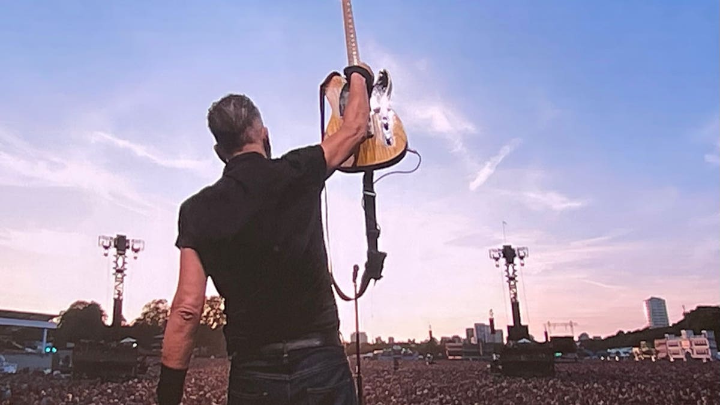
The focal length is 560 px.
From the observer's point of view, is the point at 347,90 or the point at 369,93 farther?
the point at 347,90

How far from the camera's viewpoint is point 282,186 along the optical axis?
4.71 ft

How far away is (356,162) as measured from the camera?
2.04 m

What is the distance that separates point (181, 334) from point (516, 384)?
561 inches

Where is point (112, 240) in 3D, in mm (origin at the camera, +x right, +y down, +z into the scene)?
(-9118, 1393, 20766)

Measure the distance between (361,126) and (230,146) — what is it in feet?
1.23

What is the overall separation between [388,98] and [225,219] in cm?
107

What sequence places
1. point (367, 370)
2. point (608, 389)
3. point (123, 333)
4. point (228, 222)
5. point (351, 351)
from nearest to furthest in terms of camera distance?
point (228, 222), point (351, 351), point (608, 389), point (367, 370), point (123, 333)

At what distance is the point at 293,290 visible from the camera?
142 cm

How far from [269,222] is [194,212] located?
22 centimetres

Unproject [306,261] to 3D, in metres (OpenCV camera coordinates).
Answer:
(-0.14, 0.15, 1.44)

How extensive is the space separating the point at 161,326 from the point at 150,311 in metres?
15.3

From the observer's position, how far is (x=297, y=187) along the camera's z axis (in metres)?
1.46

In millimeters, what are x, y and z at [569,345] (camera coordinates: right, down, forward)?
(10940, 7450, 29406)

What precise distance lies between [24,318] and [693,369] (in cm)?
4108

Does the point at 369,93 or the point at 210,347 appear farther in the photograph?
the point at 210,347

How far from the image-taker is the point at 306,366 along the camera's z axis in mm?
1428

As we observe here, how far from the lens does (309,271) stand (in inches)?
56.7

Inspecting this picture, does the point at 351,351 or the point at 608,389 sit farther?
the point at 608,389

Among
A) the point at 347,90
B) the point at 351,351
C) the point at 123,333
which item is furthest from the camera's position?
the point at 123,333

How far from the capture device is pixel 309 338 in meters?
1.44

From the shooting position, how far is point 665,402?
1081cm

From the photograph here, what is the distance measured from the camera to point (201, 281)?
1.44 m
